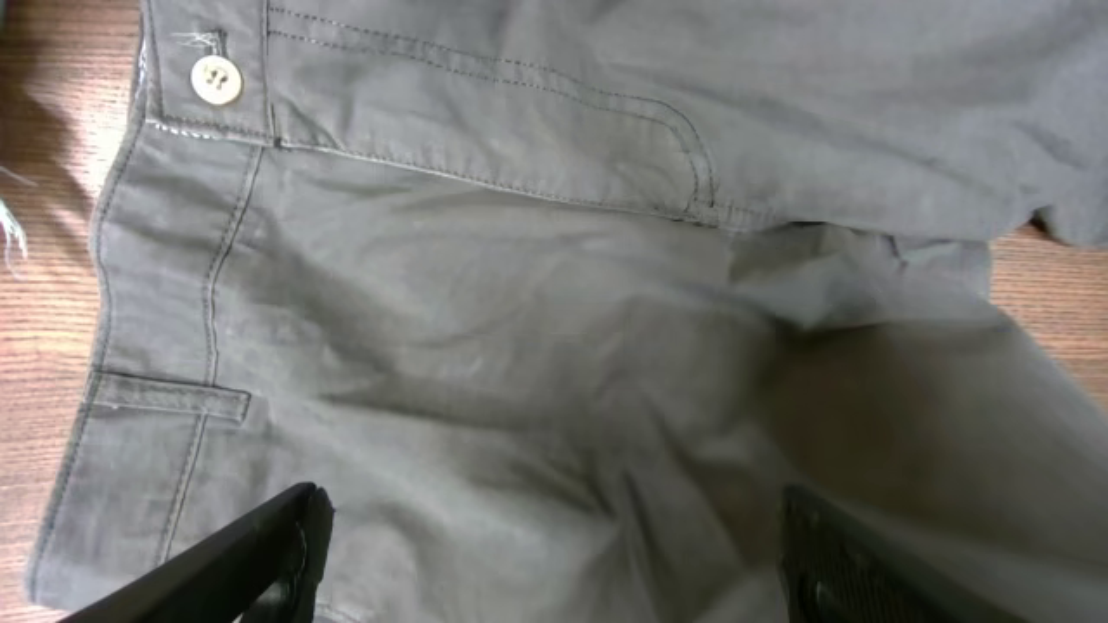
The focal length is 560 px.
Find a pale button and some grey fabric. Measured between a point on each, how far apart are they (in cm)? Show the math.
Pale button: at (217, 78), depth ≈ 18.2 cm
Grey fabric: at (421, 326), depth ≈ 22.2 cm
Gap across the image ≈ 10.0 cm
Depth gap = 22.2 − 18.2 = 4.0 cm
Total distance = √(gap across the image² + depth gap²) = √(10.0² + 4.0²) = 10.8 cm
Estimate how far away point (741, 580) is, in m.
0.240
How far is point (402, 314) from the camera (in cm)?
22.0
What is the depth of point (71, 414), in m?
0.201
